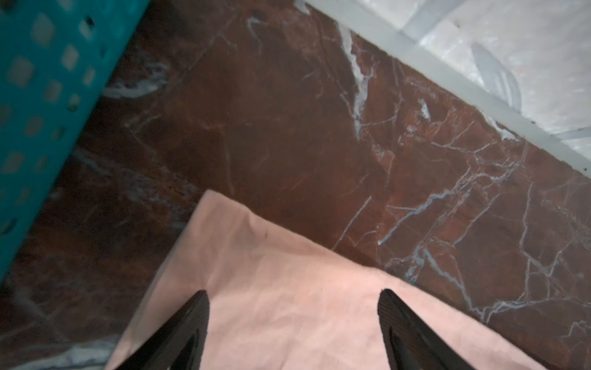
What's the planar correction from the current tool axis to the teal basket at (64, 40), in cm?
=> left by 6.5 and up by 9.5
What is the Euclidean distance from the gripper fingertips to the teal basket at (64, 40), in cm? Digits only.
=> 11.6
